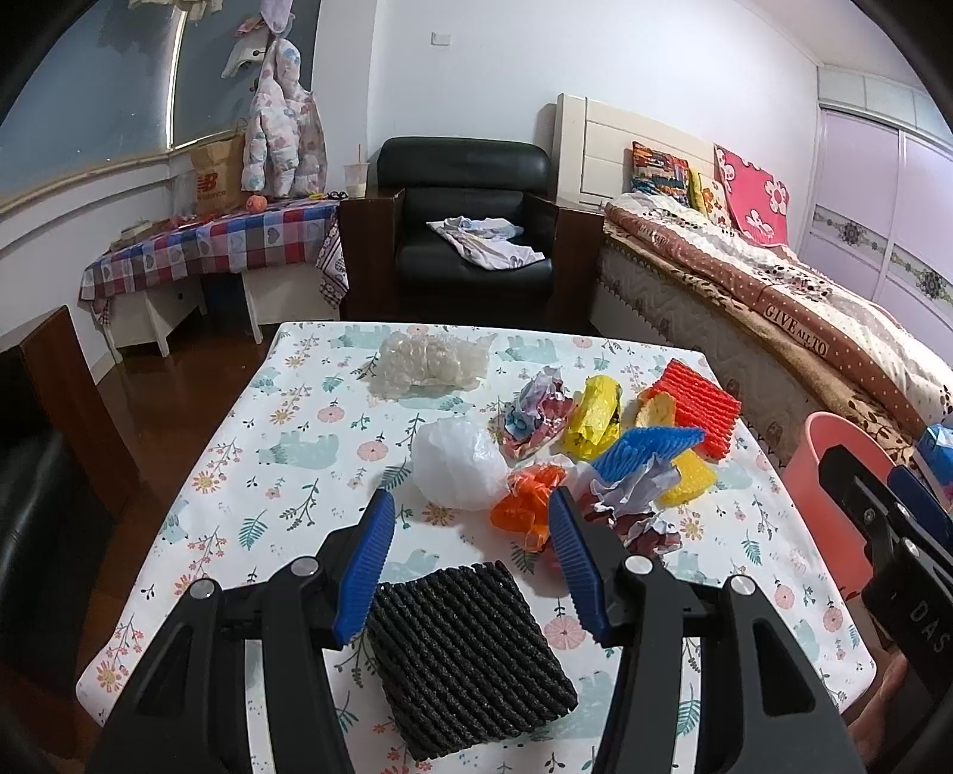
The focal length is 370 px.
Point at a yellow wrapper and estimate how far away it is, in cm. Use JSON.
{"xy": [700, 477], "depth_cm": 24.3}
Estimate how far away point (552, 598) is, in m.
0.183
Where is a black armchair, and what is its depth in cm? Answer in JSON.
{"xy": [405, 272], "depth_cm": 113.9}
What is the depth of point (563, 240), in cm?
115.5
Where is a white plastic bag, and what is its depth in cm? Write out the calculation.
Location: (461, 468)
Edge pixels: (412, 463), (505, 463)
Size in pixels = 505 - 412 = 93 px
Physical size ≈ 5.6 cm
Depth = focal length · physical size / size in pixels = 370 · 5.6 / 93 = 22.3 cm
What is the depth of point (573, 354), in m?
0.392
